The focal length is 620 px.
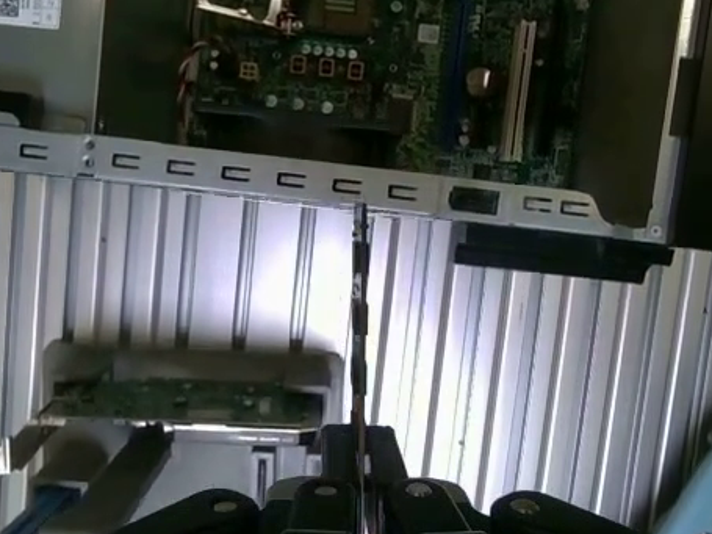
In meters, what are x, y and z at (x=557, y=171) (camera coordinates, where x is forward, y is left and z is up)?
(0.407, -0.130, 0.062)

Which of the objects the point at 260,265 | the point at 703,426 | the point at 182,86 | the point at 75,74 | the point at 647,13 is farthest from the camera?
the point at 703,426

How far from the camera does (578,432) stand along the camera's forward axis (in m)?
0.437

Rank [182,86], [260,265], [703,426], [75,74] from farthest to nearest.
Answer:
[703,426], [260,265], [182,86], [75,74]

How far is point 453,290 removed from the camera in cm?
42.2

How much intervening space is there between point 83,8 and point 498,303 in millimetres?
304

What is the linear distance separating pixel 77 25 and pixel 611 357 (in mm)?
380

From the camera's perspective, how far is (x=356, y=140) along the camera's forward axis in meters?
0.398

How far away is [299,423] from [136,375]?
124 mm

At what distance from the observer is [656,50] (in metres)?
0.277

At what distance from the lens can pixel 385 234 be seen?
0.416 m

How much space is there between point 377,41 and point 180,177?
0.205m

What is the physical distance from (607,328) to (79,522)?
0.344 meters

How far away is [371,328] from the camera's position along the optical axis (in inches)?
16.45

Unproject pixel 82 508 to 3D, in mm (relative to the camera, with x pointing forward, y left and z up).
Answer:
(303, 138, -121)

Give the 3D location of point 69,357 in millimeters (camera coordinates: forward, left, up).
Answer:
(402, 191, -61)

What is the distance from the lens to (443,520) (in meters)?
0.105

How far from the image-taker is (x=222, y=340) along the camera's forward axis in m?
0.418

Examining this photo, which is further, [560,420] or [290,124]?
[560,420]

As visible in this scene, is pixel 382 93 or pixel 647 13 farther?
pixel 382 93

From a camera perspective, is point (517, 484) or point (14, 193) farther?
point (517, 484)

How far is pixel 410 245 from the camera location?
0.417 metres

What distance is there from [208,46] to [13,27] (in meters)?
0.154
